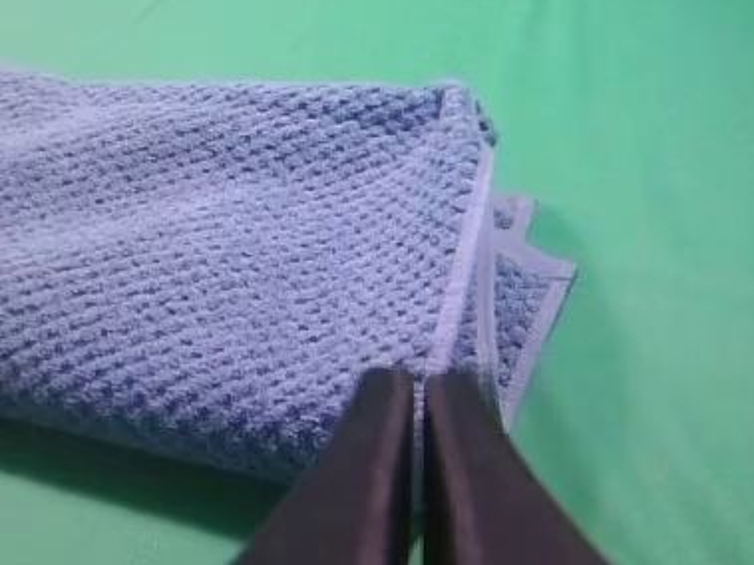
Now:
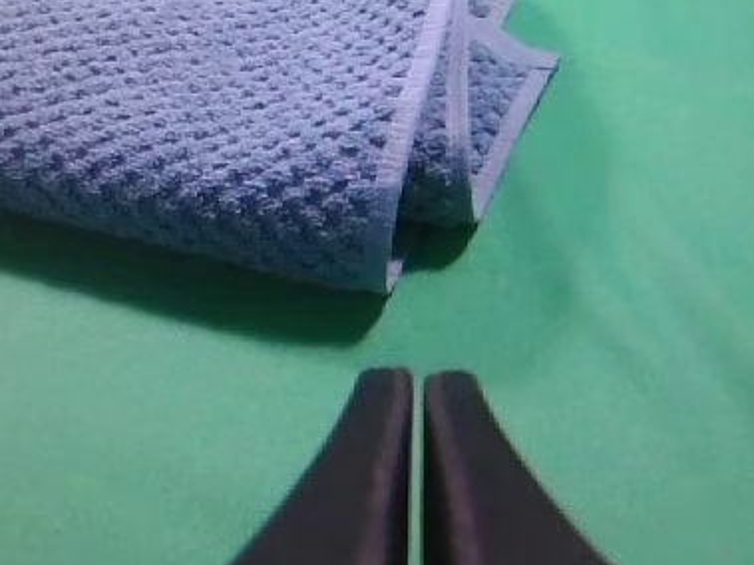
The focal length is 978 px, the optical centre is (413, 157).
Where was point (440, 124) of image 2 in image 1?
[471, 351]
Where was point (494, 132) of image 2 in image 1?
[520, 345]
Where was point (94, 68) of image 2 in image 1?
[170, 308]
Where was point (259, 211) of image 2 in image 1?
[315, 444]
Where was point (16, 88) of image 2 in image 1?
[105, 331]
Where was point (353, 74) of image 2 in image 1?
[393, 308]
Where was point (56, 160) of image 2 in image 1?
[139, 398]
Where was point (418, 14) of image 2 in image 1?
[449, 252]
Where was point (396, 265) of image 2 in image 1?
hidden
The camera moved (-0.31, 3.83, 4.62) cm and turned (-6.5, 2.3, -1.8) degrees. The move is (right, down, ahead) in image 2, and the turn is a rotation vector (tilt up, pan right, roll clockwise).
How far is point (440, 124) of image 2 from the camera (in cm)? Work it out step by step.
Same point in image 1: (471, 351)
Lens distortion: small
Corrected for the turn = (471, 351) rotated by (6.5, -2.3, 1.8) degrees = (427, 239)
Shift in y = 239 − 124 = 115 px
Pixels from centre = 239 − 157 = 82 px
Depth = (focal length × move down − pixels from centre × move ahead) ÷ shift = (978 × 3.83 − 82 × 4.62) ÷ 115 = (3745.74 − 378.84) ÷ 115 = 3366.9 ÷ 115 = 29.3 cm
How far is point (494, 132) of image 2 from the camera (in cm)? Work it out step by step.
Same point in image 1: (520, 345)
Lens distortion: small
Corrected for the turn = (520, 345) rotated by (6.5, -2.3, 1.8) degrees = (475, 234)
Shift in y = 234 − 132 = 102 px
Pixels from centre = 234 − 157 = 77 px
Depth = (focal length × move down − pixels from centre × move ahead) ÷ shift = (978 × 3.83 − 77 × 4.62) ÷ 102 = (3745.74 − 355.74) ÷ 102 = 3390 ÷ 102 = 33.2 cm
